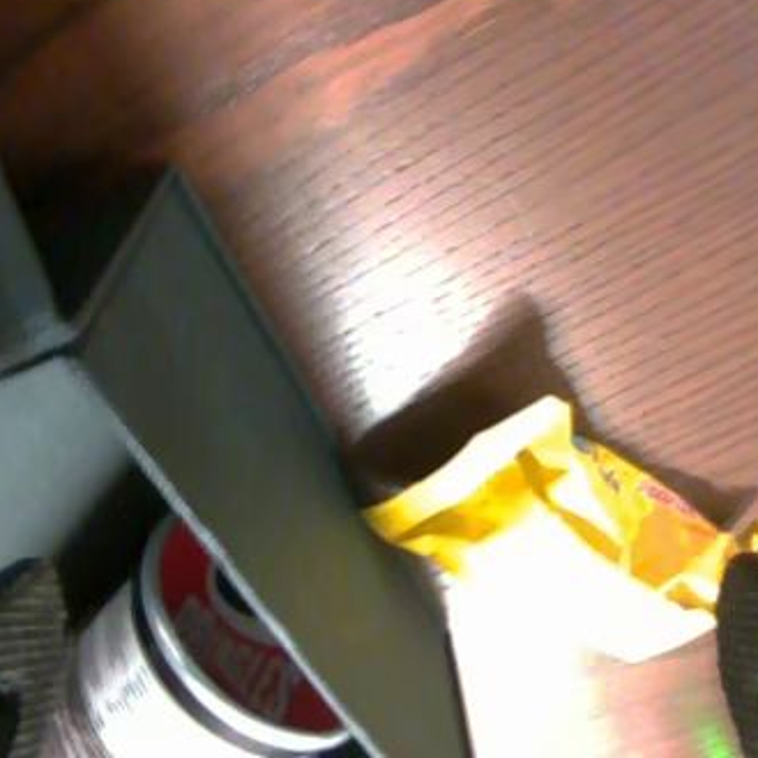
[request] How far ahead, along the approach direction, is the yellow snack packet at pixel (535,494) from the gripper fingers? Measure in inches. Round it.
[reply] 3 in
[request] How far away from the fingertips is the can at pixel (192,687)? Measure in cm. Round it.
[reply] 9 cm
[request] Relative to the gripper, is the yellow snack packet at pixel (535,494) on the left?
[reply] no
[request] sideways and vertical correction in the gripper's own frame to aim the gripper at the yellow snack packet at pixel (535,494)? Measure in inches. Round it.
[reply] 2 in to the right, 2 in down
